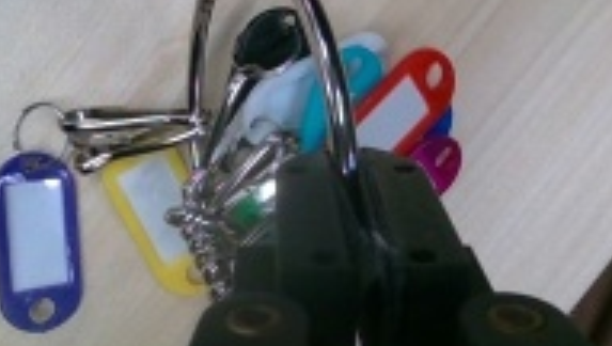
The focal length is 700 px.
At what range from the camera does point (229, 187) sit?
174mm

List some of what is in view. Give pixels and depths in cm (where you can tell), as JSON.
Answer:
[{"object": "yellow tag", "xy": [148, 213], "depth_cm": 19.1}, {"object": "large silver ring", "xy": [270, 33]}, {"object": "red tag", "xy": [408, 100], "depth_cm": 18.9}, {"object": "blue tag", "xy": [33, 241], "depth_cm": 18.4}]

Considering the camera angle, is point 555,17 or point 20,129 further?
point 555,17

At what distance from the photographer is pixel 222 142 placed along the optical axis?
177mm

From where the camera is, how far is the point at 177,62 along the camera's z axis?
0.186 metres

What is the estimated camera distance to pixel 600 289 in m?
0.296

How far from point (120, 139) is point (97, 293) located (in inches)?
1.71

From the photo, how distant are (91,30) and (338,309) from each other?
0.422ft

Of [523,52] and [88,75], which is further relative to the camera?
[523,52]

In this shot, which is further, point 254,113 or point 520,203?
point 520,203

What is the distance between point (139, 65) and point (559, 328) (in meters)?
0.140

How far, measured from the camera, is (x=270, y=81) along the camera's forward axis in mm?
175

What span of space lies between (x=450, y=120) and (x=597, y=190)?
0.190 ft

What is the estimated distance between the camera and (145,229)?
0.627 feet

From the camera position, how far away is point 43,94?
0.180 m

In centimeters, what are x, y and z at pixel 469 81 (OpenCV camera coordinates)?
(4.7, -2.7, 20.5)

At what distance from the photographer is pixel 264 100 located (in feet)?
0.575

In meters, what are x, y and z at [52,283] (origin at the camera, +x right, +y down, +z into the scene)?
(-0.069, 0.030, 0.186)
